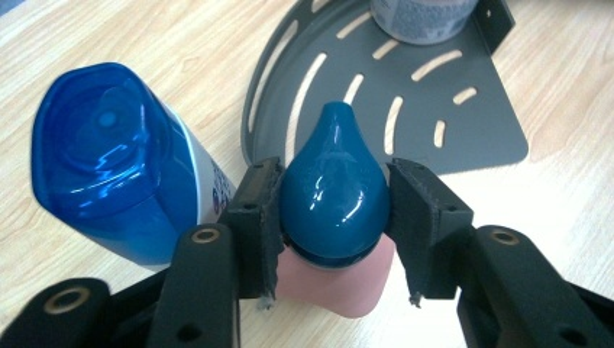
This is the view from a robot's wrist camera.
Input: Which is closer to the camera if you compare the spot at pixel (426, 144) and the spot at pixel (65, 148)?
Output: The spot at pixel (65, 148)
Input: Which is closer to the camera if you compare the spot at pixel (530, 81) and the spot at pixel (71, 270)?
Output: The spot at pixel (71, 270)
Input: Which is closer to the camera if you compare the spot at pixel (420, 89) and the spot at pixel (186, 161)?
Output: The spot at pixel (186, 161)
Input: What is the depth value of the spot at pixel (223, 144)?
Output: Approx. 0.262 m
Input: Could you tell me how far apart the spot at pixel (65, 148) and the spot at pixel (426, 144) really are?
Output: Approx. 0.238 m
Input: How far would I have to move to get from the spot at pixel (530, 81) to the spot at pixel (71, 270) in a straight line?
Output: Approx. 0.403 m
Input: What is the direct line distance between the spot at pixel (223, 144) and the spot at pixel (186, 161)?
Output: Approx. 0.169 m
